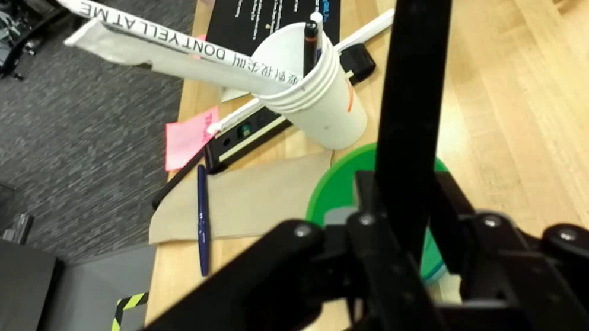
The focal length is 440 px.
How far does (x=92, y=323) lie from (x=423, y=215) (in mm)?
2261

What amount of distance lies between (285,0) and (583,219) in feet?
1.405

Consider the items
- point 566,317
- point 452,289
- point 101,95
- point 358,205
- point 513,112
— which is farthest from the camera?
point 101,95

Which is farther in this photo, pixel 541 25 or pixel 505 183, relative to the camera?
pixel 541 25

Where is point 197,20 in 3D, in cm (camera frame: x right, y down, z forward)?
(-15.9, -23.9, 72.3)

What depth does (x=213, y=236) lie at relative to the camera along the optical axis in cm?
46.9

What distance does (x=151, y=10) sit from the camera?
3609 mm

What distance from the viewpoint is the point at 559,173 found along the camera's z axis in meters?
0.310

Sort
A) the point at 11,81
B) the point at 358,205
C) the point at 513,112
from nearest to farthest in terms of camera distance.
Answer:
the point at 358,205
the point at 513,112
the point at 11,81

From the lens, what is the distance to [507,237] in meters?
0.114

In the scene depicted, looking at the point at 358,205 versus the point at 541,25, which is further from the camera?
the point at 541,25

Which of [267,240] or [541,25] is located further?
[541,25]

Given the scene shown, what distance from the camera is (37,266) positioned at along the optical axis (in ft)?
7.324

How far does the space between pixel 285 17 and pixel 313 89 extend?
0.239m

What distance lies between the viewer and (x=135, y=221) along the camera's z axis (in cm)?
227.1

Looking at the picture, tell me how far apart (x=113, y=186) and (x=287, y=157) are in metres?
2.302

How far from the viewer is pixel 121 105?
2.958 m

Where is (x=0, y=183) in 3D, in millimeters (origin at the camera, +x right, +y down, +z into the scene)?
(-2056, 126, 3238)

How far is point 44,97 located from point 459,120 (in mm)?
4050

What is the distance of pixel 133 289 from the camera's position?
6.675 ft

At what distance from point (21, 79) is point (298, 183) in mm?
4704

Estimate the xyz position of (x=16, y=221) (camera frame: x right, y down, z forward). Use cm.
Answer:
(-175.1, 35.0, 291.0)

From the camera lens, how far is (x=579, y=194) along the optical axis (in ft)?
0.970
